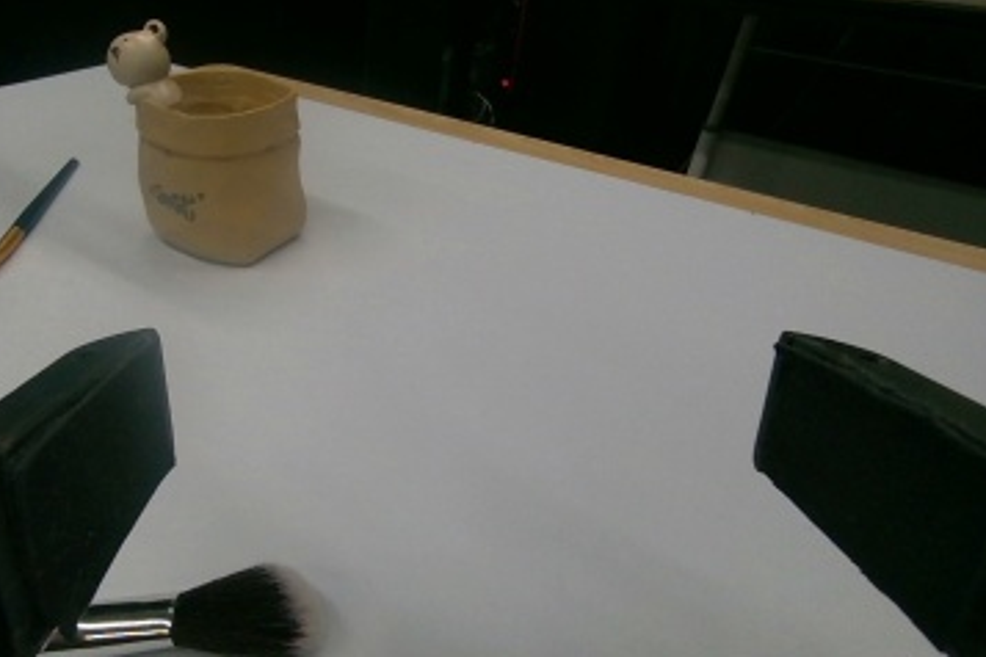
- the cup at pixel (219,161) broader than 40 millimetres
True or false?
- True.
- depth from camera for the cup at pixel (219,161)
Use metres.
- Around 0.269 metres.
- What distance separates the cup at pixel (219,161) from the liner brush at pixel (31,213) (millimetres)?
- Around 143 millimetres.
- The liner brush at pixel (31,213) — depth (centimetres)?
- Around 33.4 centimetres.
